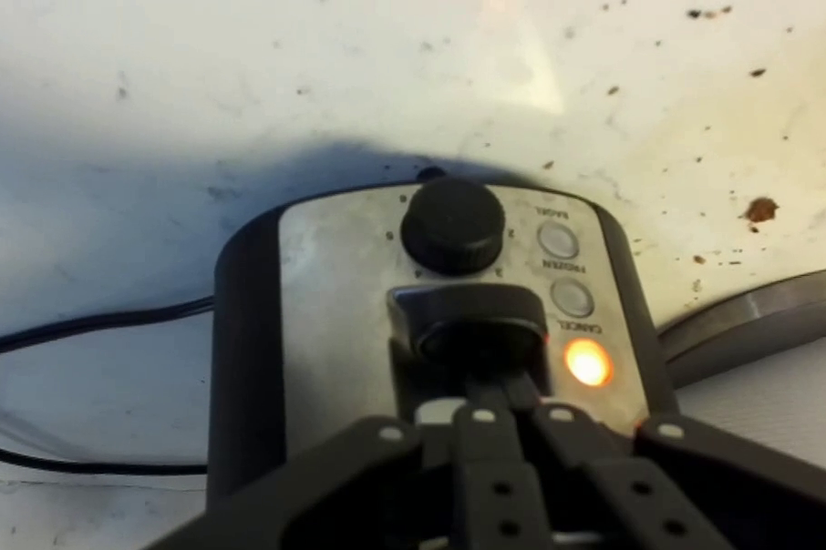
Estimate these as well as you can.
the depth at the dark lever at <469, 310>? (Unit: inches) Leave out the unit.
6.6
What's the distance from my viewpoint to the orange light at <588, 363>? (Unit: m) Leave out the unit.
0.181
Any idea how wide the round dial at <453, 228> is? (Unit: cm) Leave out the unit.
2.8
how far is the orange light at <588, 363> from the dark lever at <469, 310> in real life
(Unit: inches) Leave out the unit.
1.5
